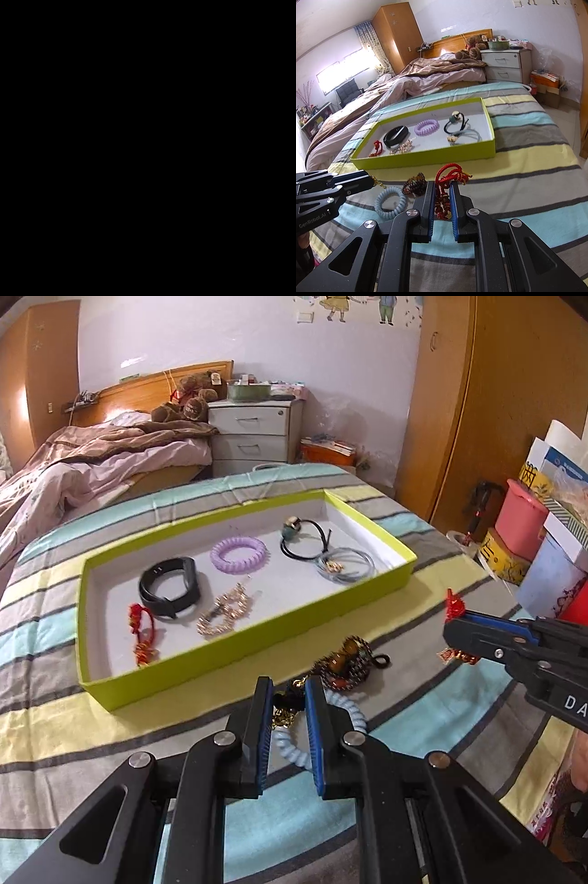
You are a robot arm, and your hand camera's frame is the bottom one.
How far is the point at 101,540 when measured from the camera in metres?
0.292

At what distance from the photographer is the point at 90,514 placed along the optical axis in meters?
0.338

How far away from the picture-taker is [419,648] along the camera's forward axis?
0.200 m

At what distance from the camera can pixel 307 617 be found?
0.192 metres

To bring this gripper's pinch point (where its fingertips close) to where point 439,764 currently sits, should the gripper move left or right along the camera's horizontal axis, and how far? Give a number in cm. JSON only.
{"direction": "right", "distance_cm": 4.4}

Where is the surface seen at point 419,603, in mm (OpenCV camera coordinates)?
(116, 11, 238)

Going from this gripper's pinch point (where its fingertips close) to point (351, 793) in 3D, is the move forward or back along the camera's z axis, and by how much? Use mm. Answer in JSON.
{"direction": "back", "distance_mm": 66}

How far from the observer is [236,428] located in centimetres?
112.6

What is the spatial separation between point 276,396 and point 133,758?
1390 mm

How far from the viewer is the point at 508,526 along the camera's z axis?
72.2 cm

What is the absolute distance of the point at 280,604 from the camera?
0.222 m

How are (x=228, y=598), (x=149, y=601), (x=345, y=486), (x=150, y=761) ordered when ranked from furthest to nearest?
1. (x=345, y=486)
2. (x=228, y=598)
3. (x=149, y=601)
4. (x=150, y=761)

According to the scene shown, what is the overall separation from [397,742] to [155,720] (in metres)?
0.153

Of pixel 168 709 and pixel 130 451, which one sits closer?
pixel 168 709

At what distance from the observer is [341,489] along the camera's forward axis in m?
0.411

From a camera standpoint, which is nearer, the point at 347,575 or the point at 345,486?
the point at 347,575

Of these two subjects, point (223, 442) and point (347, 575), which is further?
point (223, 442)

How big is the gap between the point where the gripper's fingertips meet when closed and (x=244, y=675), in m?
0.059

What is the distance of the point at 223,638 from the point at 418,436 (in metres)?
1.361

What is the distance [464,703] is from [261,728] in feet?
0.526

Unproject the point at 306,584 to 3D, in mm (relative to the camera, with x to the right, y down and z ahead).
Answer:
(11, -5, 243)

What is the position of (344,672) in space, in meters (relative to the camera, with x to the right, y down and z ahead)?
(0.033, 0.054, 0.172)

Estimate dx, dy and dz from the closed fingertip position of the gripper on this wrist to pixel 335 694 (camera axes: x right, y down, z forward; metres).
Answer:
(0.028, 0.020, 0.037)

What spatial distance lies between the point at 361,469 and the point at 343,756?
1755 millimetres

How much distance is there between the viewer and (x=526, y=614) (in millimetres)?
238

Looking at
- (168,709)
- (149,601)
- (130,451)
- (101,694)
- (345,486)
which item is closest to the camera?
(101,694)

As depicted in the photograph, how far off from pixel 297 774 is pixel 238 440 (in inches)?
52.98
